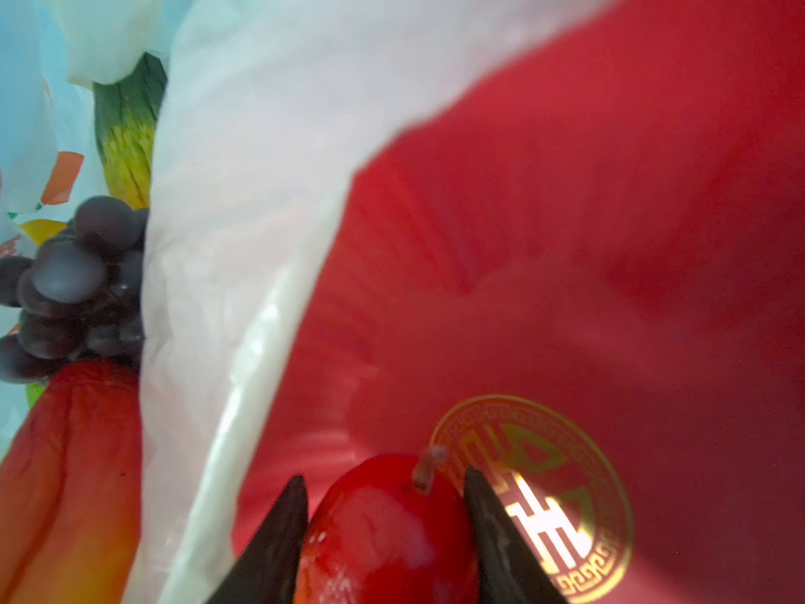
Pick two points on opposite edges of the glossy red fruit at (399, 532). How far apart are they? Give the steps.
True size ≈ 3.5 cm
Edge pixels: (307, 532), (472, 532)
Apparent size = 472 − 307 = 165 px
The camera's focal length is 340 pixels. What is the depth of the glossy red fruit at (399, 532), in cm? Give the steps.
Depth = focal length × true size ÷ apparent size = 340 × 3.5 ÷ 165 = 7.2 cm
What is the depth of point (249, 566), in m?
0.062
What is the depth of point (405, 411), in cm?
12.7
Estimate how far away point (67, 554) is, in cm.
10.6
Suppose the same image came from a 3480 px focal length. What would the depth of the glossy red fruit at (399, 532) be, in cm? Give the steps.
Depth = focal length × true size ÷ apparent size = 3480 × 3.5 ÷ 165 = 73.8 cm
